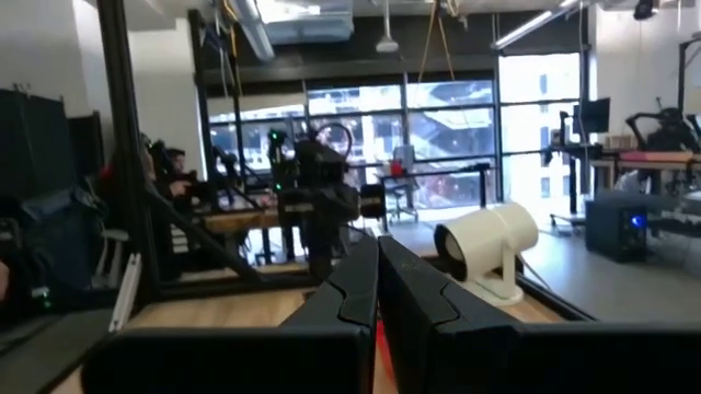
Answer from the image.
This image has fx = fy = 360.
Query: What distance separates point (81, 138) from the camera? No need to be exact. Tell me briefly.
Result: In camera coordinates, point (81, 138) has a depth of 3.2 meters.
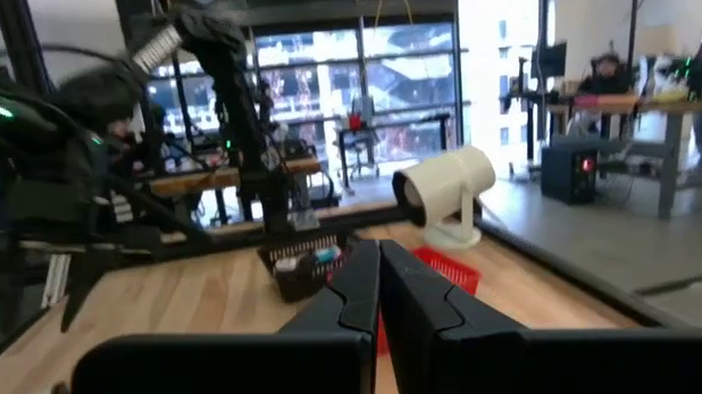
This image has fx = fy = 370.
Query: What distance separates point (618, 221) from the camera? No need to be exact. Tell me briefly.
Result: In camera coordinates, point (618, 221) has a depth of 2.7 meters.
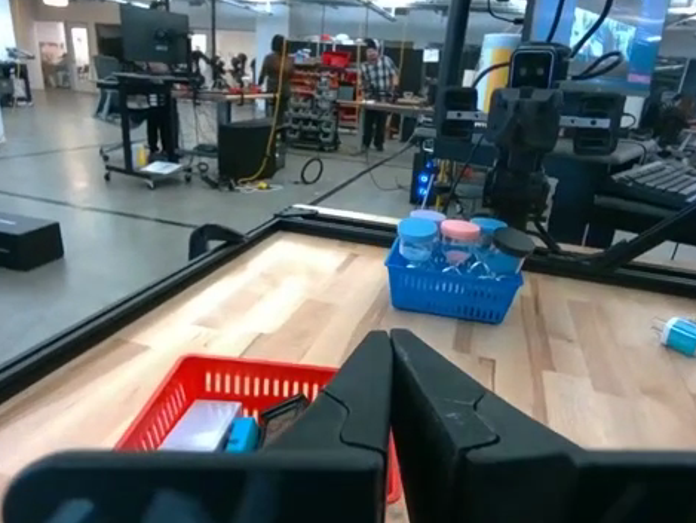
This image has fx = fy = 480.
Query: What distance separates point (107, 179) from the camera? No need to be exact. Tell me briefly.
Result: In camera coordinates, point (107, 179) has a depth of 4.3 meters.
